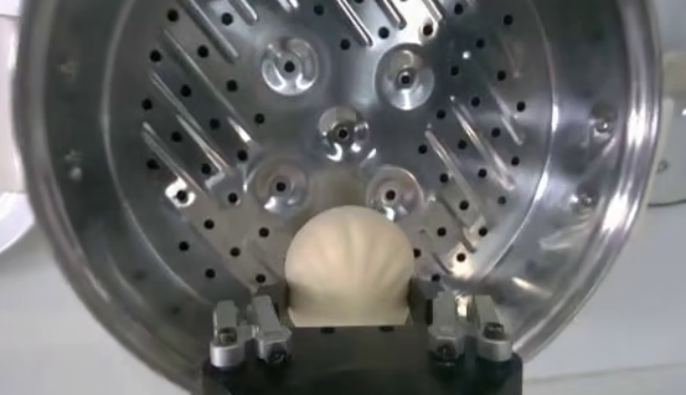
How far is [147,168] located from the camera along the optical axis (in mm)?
247

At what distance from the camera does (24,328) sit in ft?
1.33

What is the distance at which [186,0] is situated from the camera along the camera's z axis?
0.758 ft

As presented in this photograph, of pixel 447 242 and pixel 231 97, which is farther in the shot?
pixel 447 242

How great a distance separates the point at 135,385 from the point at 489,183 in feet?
1.37

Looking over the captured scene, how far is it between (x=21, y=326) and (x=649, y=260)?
2.285 feet

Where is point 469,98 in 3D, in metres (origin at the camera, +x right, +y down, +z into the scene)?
(0.081, -0.063, 0.264)

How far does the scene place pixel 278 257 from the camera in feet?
0.89

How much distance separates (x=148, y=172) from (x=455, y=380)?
0.677 ft

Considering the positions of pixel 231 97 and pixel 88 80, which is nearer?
pixel 88 80

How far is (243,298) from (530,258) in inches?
7.39

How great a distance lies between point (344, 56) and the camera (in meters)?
0.25

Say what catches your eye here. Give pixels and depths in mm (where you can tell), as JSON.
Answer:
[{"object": "baozi", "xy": [349, 258]}, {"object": "perforated tray", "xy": [336, 116], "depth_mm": 256}]

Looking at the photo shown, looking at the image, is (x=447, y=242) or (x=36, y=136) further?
(x=447, y=242)

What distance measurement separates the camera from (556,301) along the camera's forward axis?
8.86 inches

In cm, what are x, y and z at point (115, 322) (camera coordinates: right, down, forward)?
(-10.5, 5.8, 18.6)

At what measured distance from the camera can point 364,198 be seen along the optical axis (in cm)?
26.7

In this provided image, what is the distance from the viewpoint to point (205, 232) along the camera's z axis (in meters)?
0.26
